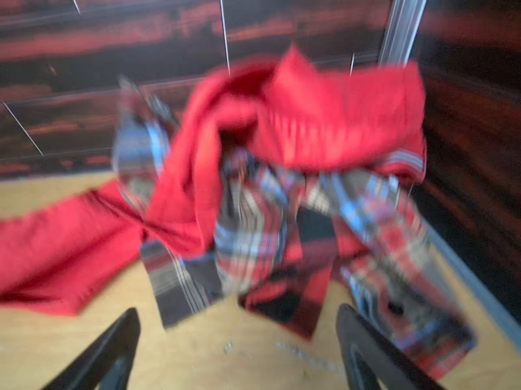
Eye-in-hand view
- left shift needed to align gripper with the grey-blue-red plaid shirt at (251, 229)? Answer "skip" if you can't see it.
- No
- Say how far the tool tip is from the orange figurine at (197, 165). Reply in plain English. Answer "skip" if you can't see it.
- skip
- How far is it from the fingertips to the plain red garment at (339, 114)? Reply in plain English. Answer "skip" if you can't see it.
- Right now, the plain red garment at (339, 114) is 0.197m from the gripper tips.
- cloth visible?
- Yes
